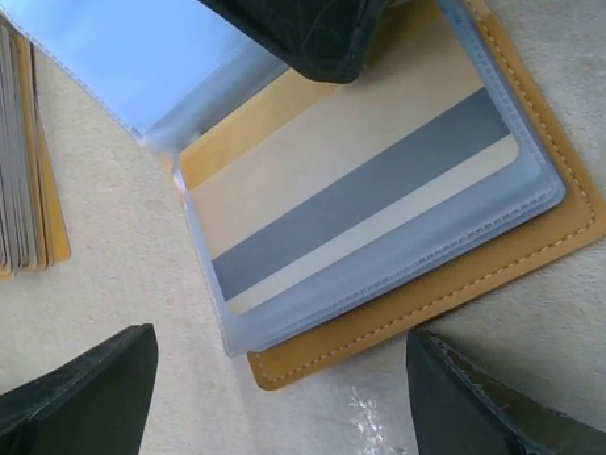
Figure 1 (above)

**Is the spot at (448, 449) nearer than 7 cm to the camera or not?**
No.

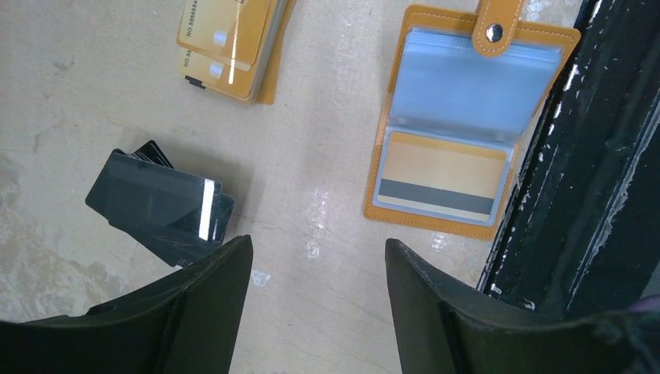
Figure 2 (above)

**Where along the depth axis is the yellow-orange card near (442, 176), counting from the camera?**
About 25.1 cm.

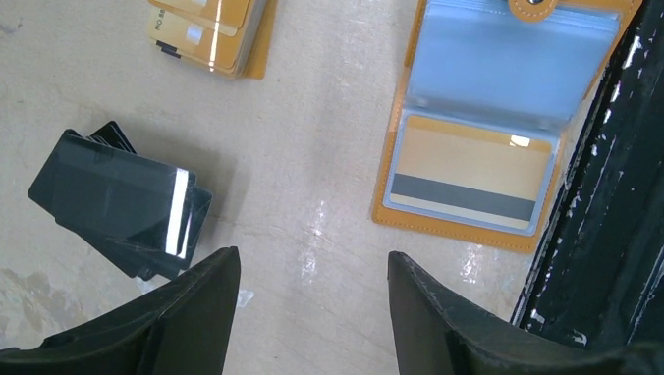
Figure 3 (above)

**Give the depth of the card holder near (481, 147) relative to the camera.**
About 25.0 cm.

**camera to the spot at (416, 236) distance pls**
About 27.1 cm.

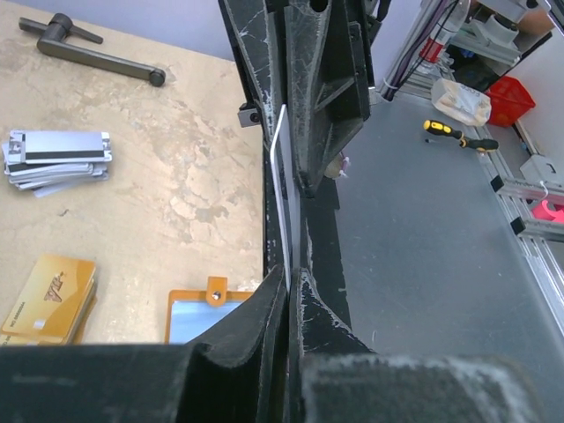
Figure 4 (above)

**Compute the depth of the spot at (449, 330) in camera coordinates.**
About 53.5 cm.

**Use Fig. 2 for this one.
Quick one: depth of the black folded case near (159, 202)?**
About 24.7 cm.

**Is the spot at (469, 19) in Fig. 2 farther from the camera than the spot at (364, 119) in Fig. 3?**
No.

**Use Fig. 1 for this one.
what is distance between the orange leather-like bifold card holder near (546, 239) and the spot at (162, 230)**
About 11.7 cm.

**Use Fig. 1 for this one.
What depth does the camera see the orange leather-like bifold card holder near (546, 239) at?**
About 13.1 cm.

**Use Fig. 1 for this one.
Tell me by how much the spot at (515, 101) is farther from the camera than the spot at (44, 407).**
About 3.9 cm.

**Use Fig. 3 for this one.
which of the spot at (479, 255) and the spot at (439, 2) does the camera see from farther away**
The spot at (479, 255).

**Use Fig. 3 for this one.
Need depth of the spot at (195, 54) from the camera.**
About 23.7 cm.

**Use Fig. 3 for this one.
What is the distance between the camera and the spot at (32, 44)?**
About 27.5 cm.

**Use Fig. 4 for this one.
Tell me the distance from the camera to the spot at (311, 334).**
About 8.2 cm.

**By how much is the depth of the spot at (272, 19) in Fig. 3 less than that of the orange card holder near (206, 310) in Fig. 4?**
17.1 cm.

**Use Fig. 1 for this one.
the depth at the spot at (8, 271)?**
About 19.9 cm.

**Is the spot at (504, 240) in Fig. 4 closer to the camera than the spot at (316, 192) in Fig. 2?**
No.

